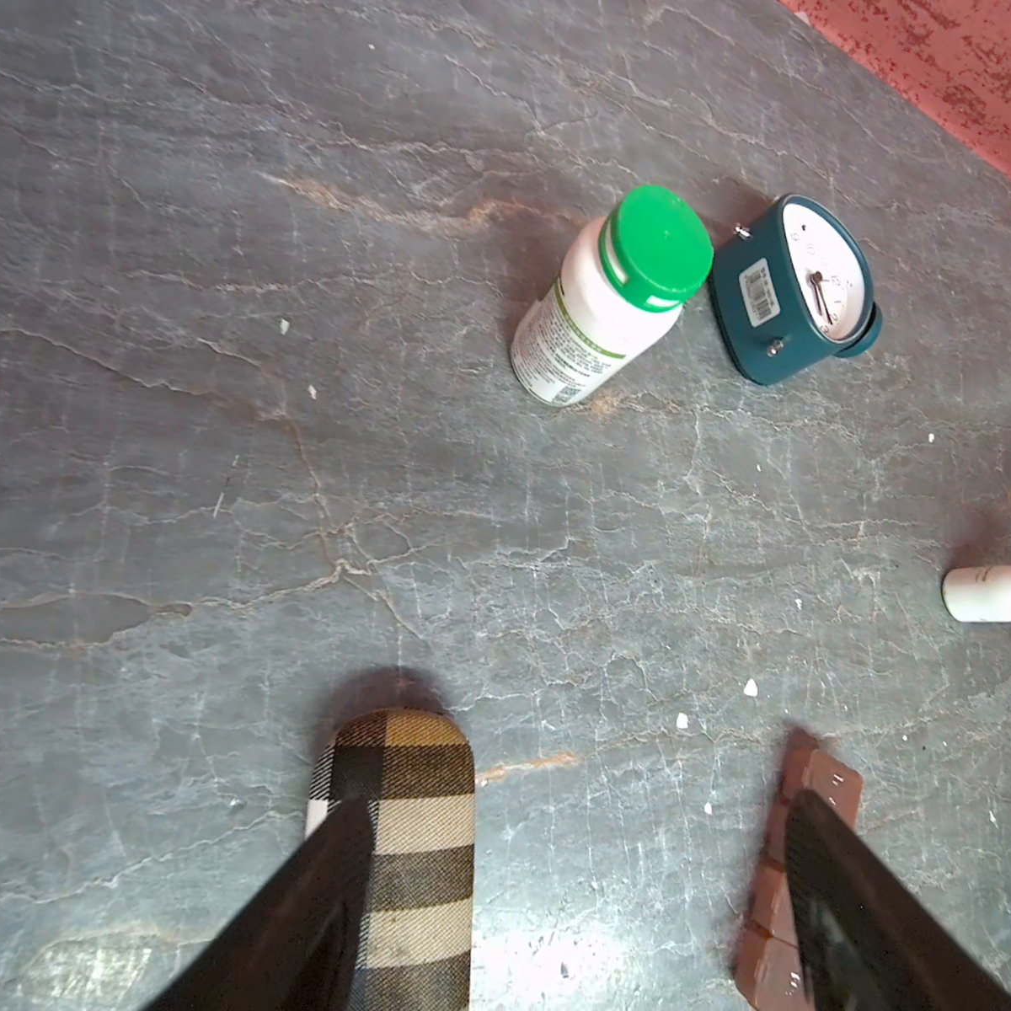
1. Depth estimate for the white plastic bottle at pixel (638, 261), please. Answer in a sentence.
The depth of the white plastic bottle at pixel (638, 261) is 20.1 centimeters.
2. Tell me the actual length of the white plastic bottle at pixel (638, 261). Answer in a sentence.
The object referred to as the white plastic bottle at pixel (638, 261) is roughly 10.5 centimeters long.
3. Measured side to side, is the white plastic bottle at pixel (638, 261) larger than 2 centimeters? Return a boolean.
true
